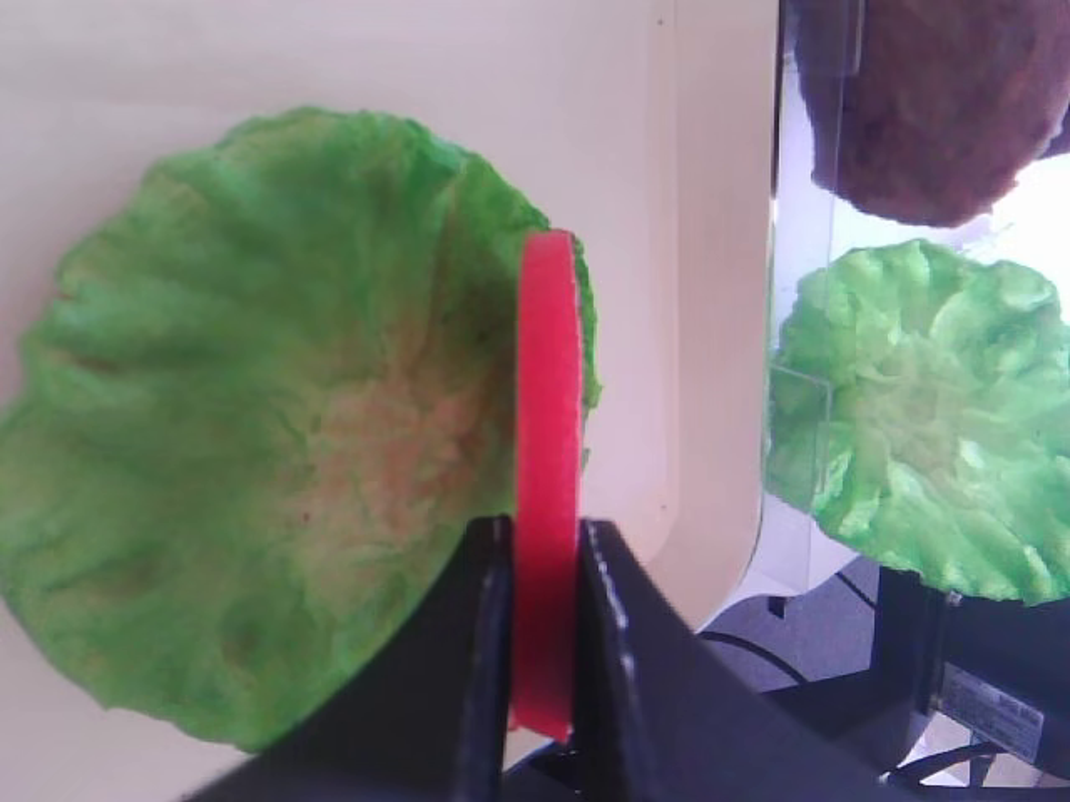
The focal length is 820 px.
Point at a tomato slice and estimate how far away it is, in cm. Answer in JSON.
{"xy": [547, 338], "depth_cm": 10.2}
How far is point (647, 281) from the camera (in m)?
0.222
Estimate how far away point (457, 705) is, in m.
0.072
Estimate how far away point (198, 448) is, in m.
0.137
